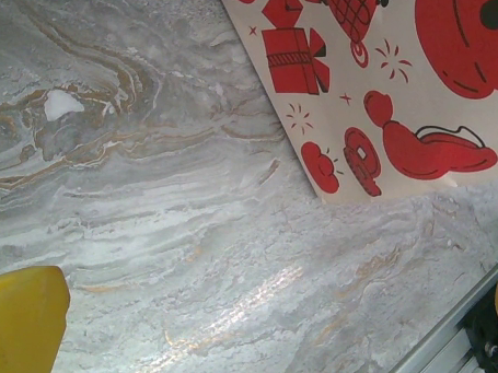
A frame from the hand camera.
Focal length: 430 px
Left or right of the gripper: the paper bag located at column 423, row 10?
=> right
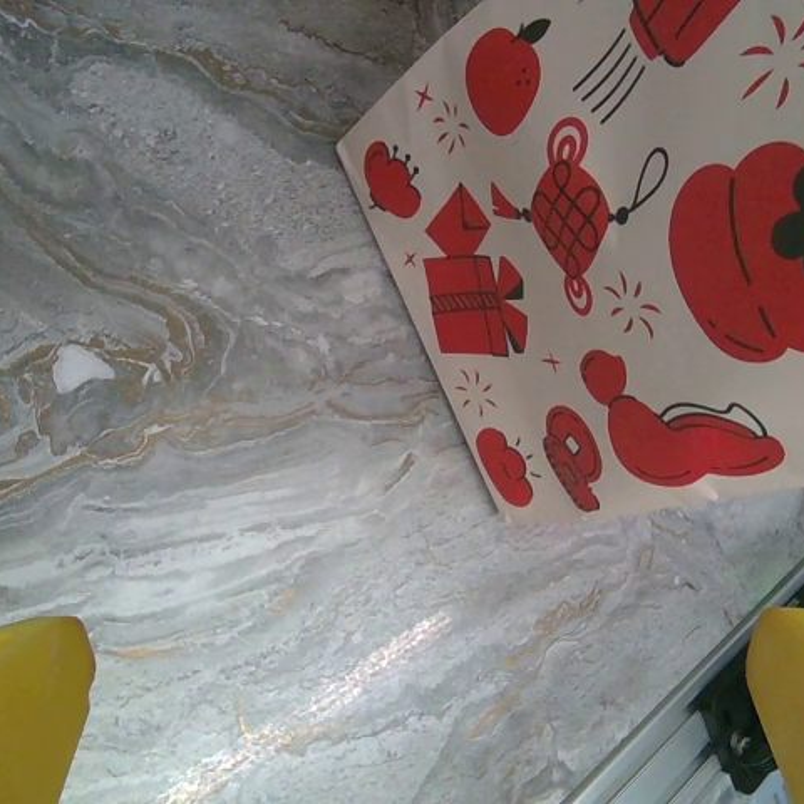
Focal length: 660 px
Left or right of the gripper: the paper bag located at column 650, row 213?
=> right
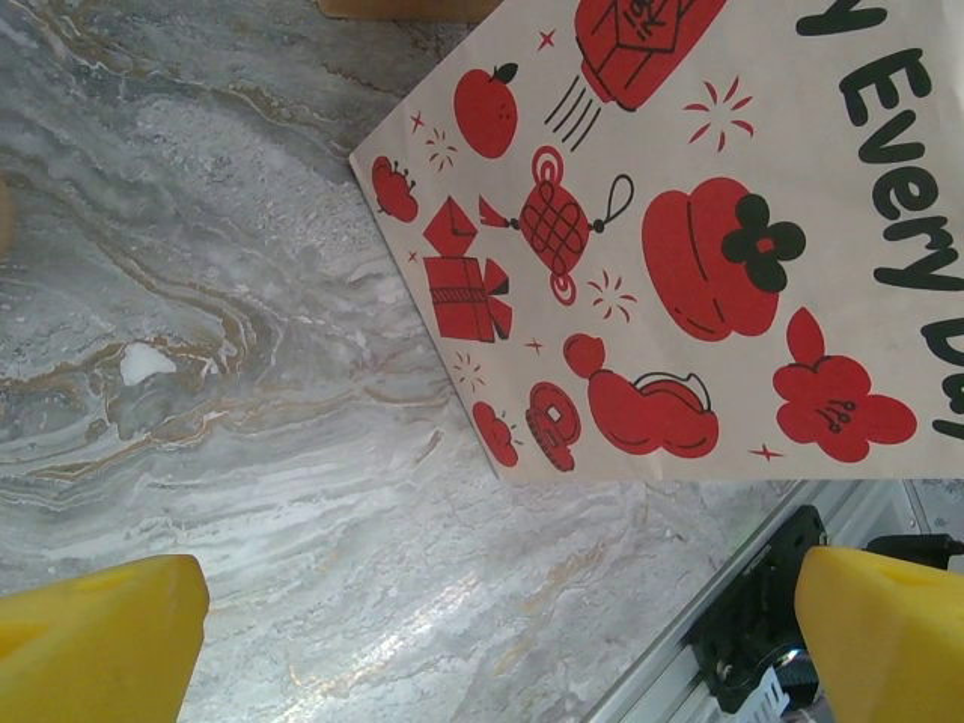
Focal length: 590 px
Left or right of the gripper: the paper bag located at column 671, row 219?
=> right
